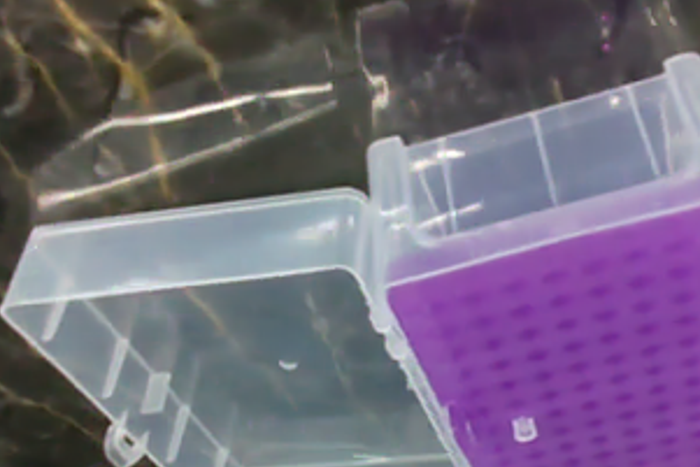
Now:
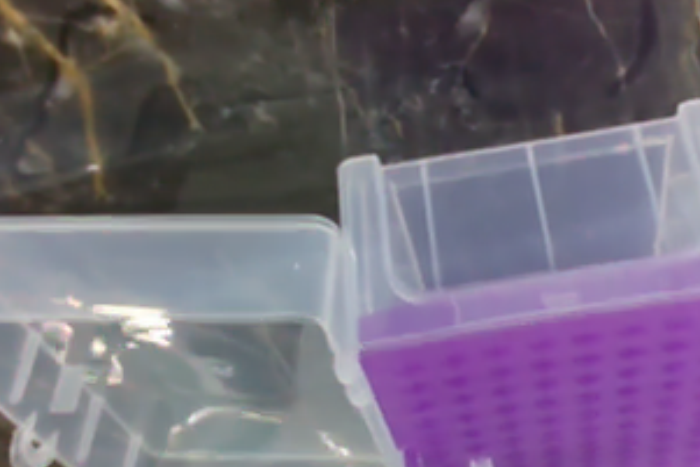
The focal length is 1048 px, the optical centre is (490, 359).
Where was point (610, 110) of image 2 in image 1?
[602, 71]
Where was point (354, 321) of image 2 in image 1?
[383, 271]
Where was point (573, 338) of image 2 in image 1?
[580, 268]
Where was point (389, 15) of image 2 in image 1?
out of view
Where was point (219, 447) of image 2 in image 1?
[298, 458]
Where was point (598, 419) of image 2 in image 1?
[626, 365]
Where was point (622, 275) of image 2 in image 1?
[617, 203]
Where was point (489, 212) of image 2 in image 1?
[499, 171]
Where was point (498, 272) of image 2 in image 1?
[508, 215]
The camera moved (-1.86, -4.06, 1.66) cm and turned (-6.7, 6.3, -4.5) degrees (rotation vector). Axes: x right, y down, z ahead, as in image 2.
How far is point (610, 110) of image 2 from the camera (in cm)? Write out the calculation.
Same point in image 1: (602, 71)
Lens distortion: small
With the camera's turn undone = (602, 71) rotated by (6.7, -6.3, 4.5) degrees = (516, -58)
Disparity in y = -58 - 110 = -168 px
Pixels from centre = -58 - 359 = -417 px
Depth = (focal length · move down - pixels from centre · move ahead) / disparity = (1048 · (-4.06) - (-417) · 1.66) / (-168) = (-4254.88 - (-692.22)) / (-168) = -3562.66 / (-168) = 21.2 cm
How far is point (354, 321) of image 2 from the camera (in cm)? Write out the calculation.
Same point in image 1: (383, 271)
Lens distortion: small
With the camera's turn undone = (383, 271) rotated by (6.7, -6.3, 4.5) degrees = (274, 130)
Disparity in y = 130 - 321 = -191 px
Pixels from centre = 130 - 359 = -229 px
Depth = (focal length · move down - pixels from centre · move ahead) / disparity = (1048 · (-4.06) - (-229) · 1.66) / (-191) = (-4254.88 - (-380.14)) / (-191) = -3874.74 / (-191) = 20.3 cm
